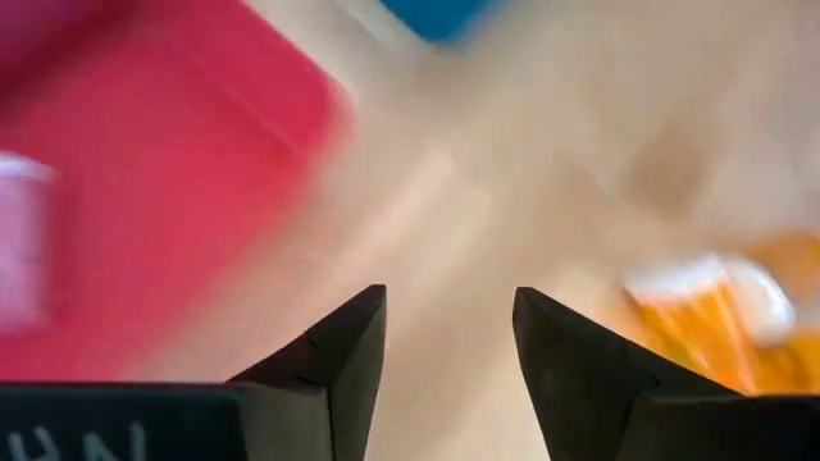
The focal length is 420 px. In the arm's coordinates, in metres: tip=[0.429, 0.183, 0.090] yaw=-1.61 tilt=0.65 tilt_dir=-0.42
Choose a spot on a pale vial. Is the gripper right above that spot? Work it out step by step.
Pale vial: at (16, 237)
Going straight down, the gripper lands at: (384, 322)
Offset right in the image ≈ -0.141 m
Offset up in the image ≈ 0.028 m
Image right, in the arm's axes = (cos(yaw), sin(yaw)) = (cos(-1.61), sin(-1.61)) = (-0.039, -0.999)
Image up, in the arm's axes = (-sin(yaw), cos(yaw)) = (0.999, -0.039)
Move = offset right * image right + offset up * image up = -0.141 * (-0.039, -0.999) + 0.028 * (0.999, -0.039) = (0.033, 0.140) m
Goal = tip + move = (0.429, 0.183) + (0.033, 0.140) = (0.462, 0.323) m
Length of the move = sqrt(0.033^2 + 0.140^2) = 0.144 m
Lined up (within 0.02 m)? 0.144 >= 0.02, so no
